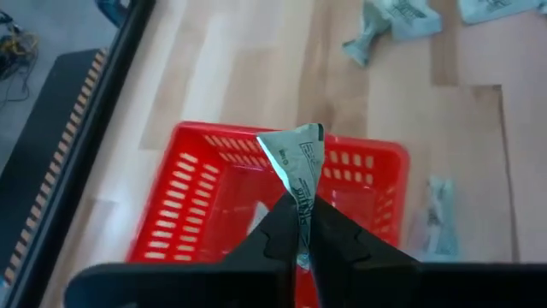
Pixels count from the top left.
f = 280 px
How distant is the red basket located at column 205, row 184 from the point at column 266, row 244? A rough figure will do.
162 millimeters
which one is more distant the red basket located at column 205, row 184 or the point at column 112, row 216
the point at column 112, row 216
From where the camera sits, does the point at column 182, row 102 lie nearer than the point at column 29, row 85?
yes
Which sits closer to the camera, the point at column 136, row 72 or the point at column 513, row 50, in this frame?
the point at column 513, row 50
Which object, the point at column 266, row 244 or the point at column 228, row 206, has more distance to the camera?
the point at column 228, row 206
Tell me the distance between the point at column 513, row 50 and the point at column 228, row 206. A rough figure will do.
236 millimeters
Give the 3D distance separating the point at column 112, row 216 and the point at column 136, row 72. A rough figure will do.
165 millimeters
